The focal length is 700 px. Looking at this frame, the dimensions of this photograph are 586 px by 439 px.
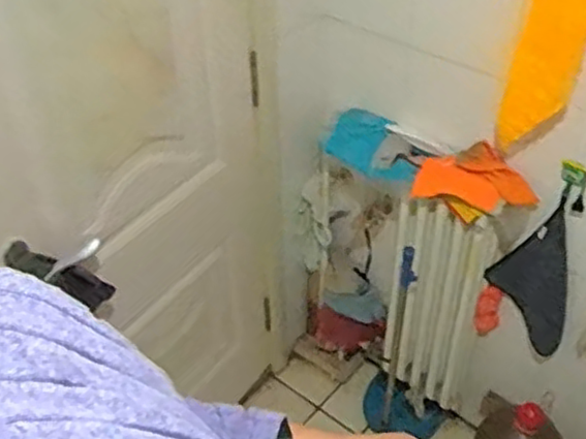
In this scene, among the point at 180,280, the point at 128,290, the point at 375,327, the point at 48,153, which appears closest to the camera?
the point at 48,153

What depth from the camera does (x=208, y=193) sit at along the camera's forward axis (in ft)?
5.362

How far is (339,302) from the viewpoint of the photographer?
2.171 m

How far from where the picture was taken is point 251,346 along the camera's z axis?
6.731 ft

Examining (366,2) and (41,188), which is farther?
(366,2)

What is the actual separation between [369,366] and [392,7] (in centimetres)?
114.0

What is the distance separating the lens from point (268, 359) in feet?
7.147

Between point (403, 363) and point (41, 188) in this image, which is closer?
point (41, 188)

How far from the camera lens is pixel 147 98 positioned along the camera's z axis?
1291 mm

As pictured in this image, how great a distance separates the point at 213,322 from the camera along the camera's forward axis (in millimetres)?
1848

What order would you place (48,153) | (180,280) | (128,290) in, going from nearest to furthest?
(48,153) < (128,290) < (180,280)

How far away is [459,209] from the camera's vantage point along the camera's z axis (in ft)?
5.023

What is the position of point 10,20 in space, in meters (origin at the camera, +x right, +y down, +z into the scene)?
(-0.421, -0.299, 1.078)

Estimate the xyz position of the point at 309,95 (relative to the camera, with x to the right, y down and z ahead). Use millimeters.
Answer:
(40, -296, 1673)

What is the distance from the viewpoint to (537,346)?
66.85 inches

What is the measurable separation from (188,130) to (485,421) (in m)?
1.136

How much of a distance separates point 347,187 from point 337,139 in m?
0.174

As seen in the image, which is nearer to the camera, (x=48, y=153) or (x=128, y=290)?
(x=48, y=153)

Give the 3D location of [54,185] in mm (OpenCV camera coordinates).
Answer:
(-424, -61, 1282)

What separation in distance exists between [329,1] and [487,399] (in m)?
1.130

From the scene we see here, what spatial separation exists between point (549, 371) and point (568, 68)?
0.883m

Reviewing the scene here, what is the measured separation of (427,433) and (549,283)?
68.6 centimetres

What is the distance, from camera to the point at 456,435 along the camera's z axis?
1.990 m
